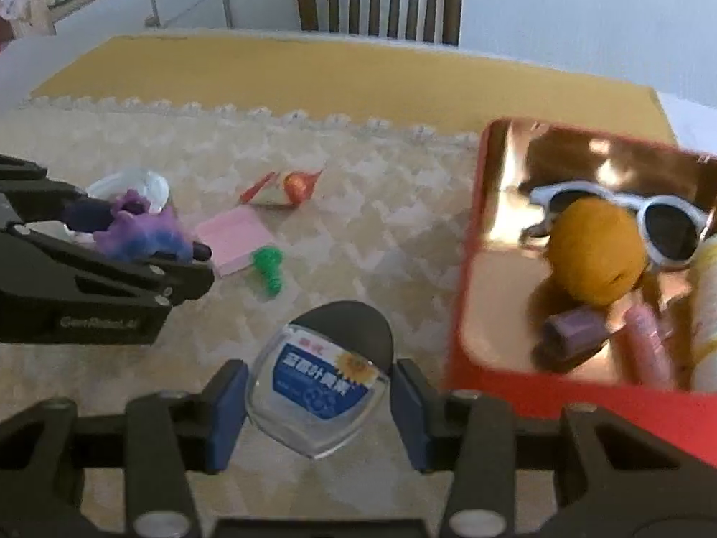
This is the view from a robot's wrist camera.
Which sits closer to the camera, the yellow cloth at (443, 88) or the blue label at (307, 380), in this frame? blue label
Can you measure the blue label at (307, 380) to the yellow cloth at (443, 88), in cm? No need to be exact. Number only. 38
